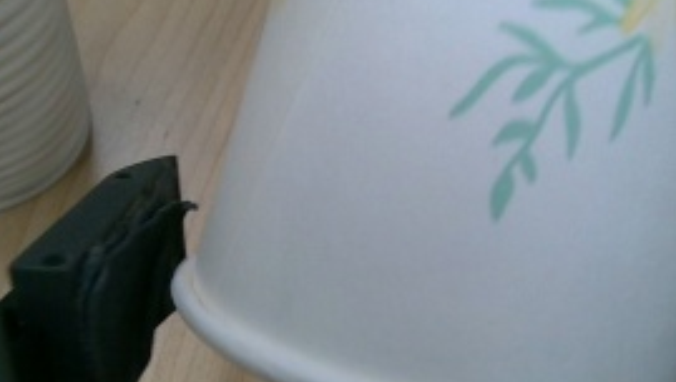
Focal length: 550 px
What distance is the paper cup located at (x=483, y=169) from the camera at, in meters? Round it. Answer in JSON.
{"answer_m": 0.06}
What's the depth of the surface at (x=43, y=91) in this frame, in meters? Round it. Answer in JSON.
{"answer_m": 0.15}
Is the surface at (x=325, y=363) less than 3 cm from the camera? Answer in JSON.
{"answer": false}
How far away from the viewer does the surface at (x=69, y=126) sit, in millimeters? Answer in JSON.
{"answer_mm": 170}
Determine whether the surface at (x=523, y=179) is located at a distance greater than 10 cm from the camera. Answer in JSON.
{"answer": false}
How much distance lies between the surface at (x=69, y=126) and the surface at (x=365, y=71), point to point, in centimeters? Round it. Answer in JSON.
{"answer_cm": 14}
